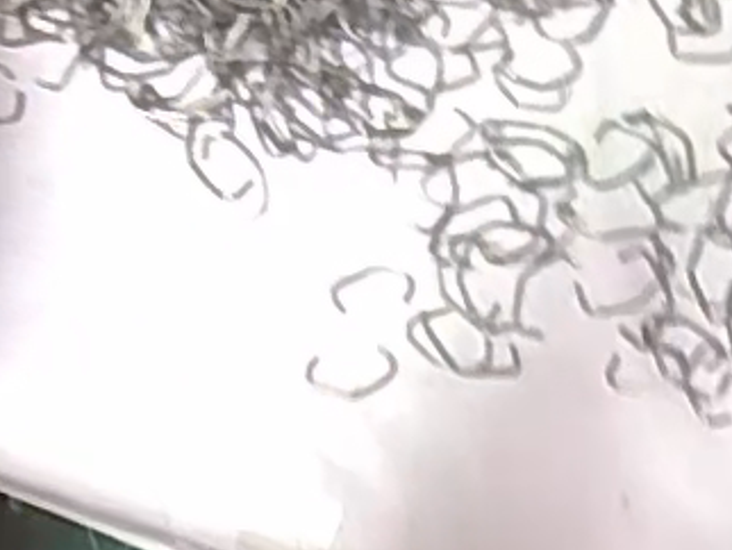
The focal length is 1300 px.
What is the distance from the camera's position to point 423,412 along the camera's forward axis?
45.6 centimetres

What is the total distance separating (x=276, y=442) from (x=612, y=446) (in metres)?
0.119

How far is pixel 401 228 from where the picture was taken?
482mm

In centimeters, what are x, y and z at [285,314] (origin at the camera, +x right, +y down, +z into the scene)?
(-2.9, 1.4, 47.0)

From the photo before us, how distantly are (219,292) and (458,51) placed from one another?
0.433 ft

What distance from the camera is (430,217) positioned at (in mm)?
483

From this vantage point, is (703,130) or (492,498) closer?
(492,498)

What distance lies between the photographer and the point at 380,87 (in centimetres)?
49.9

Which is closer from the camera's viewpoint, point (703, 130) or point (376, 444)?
point (376, 444)

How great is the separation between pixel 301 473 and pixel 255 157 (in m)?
0.121

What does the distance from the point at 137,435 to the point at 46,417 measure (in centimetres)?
3.3

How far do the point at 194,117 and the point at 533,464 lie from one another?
181 millimetres

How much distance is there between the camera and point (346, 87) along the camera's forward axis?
1.633 feet

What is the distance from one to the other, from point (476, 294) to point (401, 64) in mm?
95

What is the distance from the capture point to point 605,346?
1.534 ft

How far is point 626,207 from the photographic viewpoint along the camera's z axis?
486 millimetres

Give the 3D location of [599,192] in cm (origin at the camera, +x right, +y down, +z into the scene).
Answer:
(8.7, -3.1, 48.8)

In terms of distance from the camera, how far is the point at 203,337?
46.9cm

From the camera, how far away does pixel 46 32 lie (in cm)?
50.4

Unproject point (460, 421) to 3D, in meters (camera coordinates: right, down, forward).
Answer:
(0.033, 0.052, 0.455)
